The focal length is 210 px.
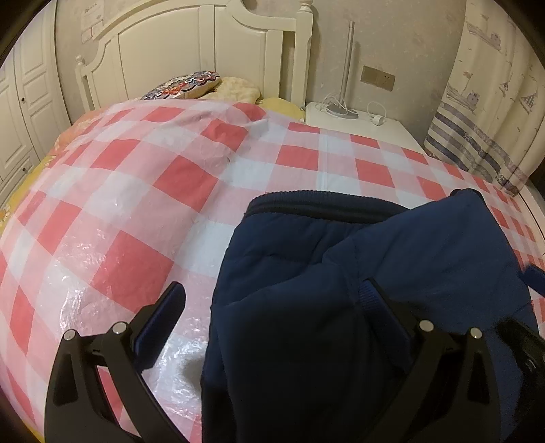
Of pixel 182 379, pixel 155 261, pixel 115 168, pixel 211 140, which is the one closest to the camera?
pixel 182 379

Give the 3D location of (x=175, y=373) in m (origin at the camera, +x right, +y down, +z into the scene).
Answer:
(-0.068, 0.107, 0.107)

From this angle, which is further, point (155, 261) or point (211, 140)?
point (211, 140)

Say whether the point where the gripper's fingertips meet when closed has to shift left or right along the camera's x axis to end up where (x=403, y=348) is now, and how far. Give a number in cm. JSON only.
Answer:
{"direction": "right", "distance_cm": 4.9}

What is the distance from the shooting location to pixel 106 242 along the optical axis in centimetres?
13.2

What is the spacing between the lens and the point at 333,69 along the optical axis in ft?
2.51

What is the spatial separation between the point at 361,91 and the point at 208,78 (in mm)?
716

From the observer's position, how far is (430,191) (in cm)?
26.1

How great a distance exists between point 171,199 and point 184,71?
1.05 metres

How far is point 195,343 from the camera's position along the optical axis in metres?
0.13

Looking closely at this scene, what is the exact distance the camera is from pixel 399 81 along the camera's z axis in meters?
0.72

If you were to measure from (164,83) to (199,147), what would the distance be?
837 mm

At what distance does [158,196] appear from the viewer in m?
0.18

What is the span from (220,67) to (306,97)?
456mm

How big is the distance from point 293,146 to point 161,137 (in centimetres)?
18.7

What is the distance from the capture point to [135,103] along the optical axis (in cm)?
29.8

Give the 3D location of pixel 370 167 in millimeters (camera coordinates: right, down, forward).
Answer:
(147, -83, 282)

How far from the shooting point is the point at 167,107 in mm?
276

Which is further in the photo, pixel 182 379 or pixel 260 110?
pixel 260 110

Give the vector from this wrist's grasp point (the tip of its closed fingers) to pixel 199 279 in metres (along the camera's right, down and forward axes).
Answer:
(-0.060, 0.012, 0.030)

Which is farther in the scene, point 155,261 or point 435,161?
point 435,161

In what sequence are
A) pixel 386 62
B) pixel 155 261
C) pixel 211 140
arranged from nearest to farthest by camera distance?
pixel 155 261
pixel 211 140
pixel 386 62

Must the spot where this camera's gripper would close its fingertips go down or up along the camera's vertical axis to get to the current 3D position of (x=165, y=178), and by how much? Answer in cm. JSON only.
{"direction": "up", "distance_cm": 8.0}

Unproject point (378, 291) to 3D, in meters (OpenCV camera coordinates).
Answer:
(0.049, 0.032, 0.084)

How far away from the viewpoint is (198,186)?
21.1 centimetres

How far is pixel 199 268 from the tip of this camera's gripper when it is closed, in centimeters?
7.2

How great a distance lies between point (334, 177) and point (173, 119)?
238 millimetres
